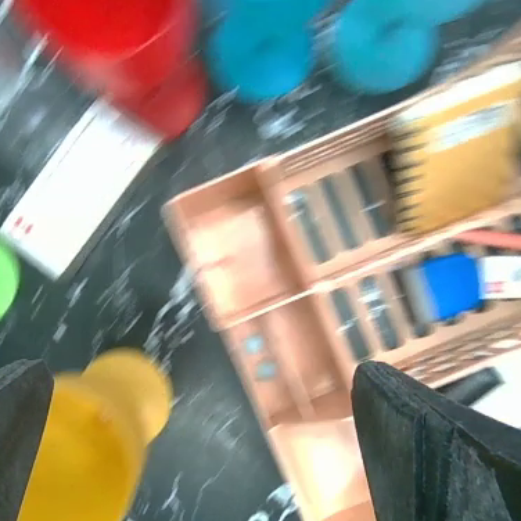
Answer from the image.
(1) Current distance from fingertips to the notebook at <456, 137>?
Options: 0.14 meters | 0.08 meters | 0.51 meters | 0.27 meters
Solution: 0.27 meters
